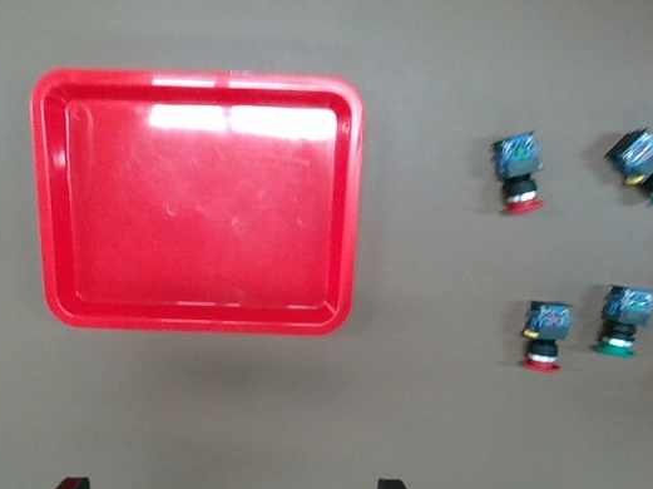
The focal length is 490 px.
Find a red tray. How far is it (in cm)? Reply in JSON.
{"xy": [199, 201], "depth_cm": 52.3}
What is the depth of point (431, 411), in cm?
58.3
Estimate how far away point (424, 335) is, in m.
0.561
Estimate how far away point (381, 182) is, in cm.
52.0
